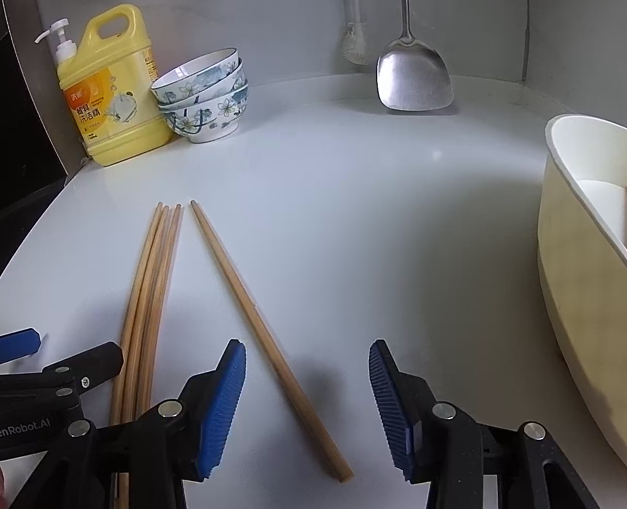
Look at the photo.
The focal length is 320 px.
The estimated depth of the white worktop at 356,213 from the camera is 8.8 inches.
For point 401,218 versus the yellow detergent bottle at 115,96, closer to the camera is point 401,218.
The camera depth at the single chopstick at 253,316 is 6.6 inches.
As for the metal spatula at 413,76 and the cream tray at 577,297, the farther away is the metal spatula.
Seen from the camera, point 96,315 lies at a depth of 7.2 inches.
The distance between the lens and point 558,279 is 4.6 inches.
Measured in 3D, the distance from point 435,127 to point 129,267 is 13.6 inches.
Looking through the camera, point 103,87 is about 11.8 inches away.
